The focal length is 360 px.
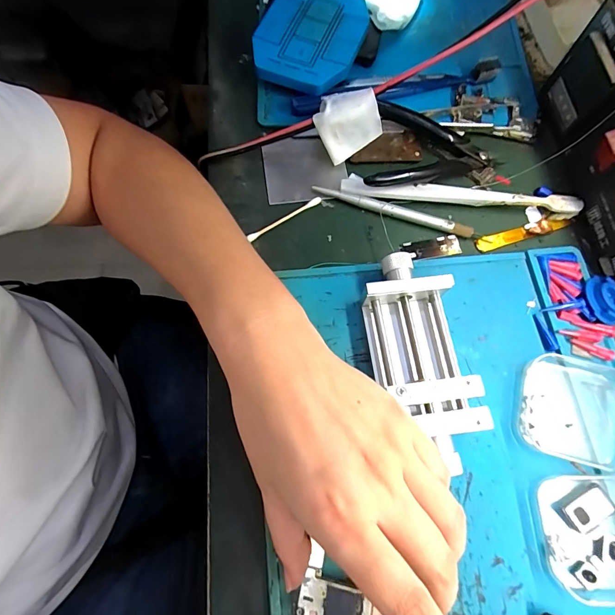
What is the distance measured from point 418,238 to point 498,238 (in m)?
0.06

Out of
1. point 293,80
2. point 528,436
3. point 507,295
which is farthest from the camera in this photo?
point 293,80

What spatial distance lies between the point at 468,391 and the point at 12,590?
36.1cm

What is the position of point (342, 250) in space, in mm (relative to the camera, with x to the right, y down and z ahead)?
(27, -44, 277)

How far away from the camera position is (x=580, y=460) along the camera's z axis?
0.23 m

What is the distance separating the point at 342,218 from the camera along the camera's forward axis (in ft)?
0.94

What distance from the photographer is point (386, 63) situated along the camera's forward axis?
1.105ft

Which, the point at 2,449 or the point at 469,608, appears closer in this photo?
the point at 469,608

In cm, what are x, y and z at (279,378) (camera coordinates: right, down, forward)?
(-1.4, 3.4, 17.3)

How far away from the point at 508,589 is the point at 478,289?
0.18m

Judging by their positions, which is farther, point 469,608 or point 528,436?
point 528,436

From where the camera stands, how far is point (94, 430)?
0.31m

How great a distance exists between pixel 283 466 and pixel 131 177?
0.21 m

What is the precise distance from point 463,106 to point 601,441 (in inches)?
10.65

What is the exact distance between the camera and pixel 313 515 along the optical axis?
153 millimetres

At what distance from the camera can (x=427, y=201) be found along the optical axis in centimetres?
28.8

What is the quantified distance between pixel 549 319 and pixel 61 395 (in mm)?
385

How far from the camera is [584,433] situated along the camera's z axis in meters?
0.23

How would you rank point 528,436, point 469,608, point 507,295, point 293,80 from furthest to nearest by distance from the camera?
point 293,80
point 507,295
point 528,436
point 469,608

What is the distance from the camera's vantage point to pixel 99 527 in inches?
13.25

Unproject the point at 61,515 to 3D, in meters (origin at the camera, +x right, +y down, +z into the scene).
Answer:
(-0.197, 0.167, 0.285)

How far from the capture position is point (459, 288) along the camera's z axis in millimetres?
266
